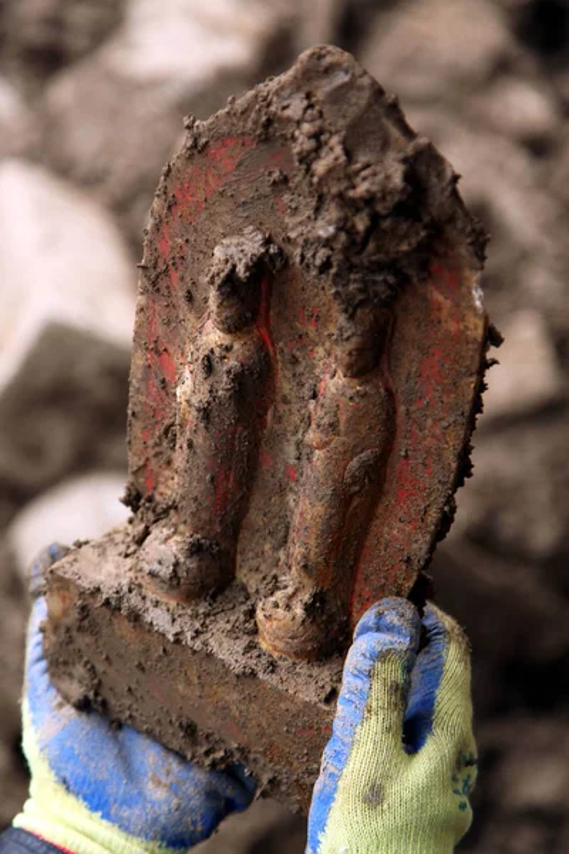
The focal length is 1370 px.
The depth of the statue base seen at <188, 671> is 55.3 centimetres.
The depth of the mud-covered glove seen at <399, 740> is 51.8 centimetres.
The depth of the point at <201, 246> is 53.2 centimetres.
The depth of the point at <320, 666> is 53.7 centimetres.
